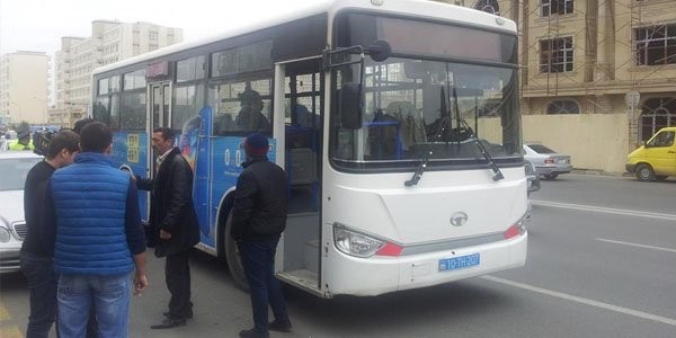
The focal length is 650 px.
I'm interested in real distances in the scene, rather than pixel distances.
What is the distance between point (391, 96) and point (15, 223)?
444 centimetres

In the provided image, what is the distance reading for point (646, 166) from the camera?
23.6 metres

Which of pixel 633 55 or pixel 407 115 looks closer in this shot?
pixel 407 115

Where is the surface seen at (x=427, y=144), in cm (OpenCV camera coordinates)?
(81, -22, 584)

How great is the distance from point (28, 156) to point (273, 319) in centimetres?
537

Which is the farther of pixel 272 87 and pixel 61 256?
pixel 272 87

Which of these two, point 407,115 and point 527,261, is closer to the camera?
point 407,115

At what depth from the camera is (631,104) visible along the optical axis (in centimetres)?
2658

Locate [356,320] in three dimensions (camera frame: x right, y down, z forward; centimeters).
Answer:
(17, 142, 606)

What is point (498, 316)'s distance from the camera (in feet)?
20.3

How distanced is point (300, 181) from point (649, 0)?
100ft

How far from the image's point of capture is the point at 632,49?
32.5m

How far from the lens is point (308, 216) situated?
6.80m

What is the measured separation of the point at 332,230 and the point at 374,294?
2.11 ft

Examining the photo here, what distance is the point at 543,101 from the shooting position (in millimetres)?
35875

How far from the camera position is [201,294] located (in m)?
6.96

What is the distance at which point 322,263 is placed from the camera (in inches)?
221

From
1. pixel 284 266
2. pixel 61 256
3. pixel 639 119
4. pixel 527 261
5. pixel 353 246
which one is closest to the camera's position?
pixel 61 256

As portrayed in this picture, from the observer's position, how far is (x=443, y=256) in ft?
18.9

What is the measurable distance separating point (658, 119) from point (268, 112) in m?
29.9

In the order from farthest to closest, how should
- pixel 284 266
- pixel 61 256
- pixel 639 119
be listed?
pixel 639 119 → pixel 284 266 → pixel 61 256

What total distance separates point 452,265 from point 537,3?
1330 inches

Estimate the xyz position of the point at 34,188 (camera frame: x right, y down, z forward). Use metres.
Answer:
(-2.11, 0.14, 4.50)
